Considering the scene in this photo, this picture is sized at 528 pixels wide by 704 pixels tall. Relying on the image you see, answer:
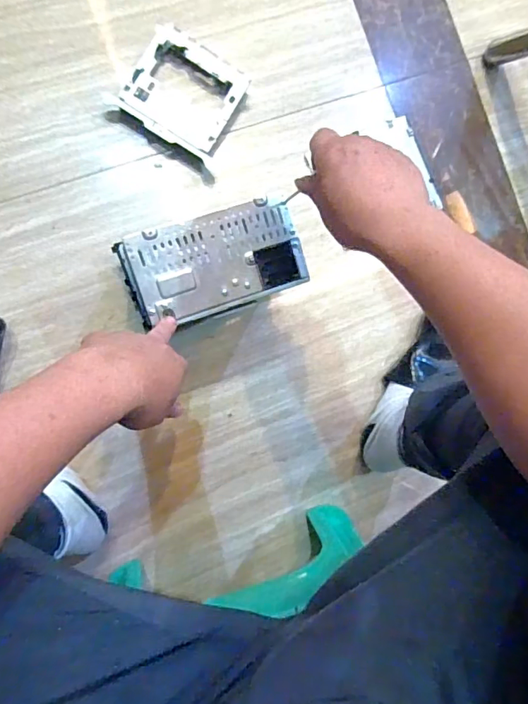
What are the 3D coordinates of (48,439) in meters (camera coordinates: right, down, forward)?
(-0.123, 0.050, 0.281)

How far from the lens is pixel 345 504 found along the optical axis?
0.73 metres

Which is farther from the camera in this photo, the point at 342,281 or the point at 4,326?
the point at 342,281

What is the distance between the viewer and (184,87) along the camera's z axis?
2.309 ft

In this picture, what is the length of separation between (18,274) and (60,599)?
0.48 meters

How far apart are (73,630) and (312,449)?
0.44 m

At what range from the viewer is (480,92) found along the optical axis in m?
0.79

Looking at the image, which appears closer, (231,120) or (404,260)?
(404,260)

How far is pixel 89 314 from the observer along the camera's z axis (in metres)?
0.69

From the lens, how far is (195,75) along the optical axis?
715mm

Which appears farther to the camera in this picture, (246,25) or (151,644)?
(246,25)

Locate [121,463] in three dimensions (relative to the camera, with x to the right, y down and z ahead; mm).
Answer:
(-196, 154, 677)

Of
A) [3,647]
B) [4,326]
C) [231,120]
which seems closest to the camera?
[3,647]

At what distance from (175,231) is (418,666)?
1.400 feet

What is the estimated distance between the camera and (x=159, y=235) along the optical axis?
0.50 m

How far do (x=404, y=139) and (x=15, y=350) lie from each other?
651 millimetres

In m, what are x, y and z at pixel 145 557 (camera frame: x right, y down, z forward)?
(-0.162, 0.282, 0.677)

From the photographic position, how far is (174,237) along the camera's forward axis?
0.50 metres

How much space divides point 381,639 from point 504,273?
0.27m

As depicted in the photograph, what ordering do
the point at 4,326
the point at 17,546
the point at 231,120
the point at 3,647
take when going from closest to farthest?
the point at 3,647 → the point at 17,546 → the point at 4,326 → the point at 231,120

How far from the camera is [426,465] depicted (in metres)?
0.56

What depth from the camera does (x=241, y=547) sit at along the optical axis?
70.2cm

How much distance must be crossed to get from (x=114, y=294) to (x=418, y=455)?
45.4 centimetres
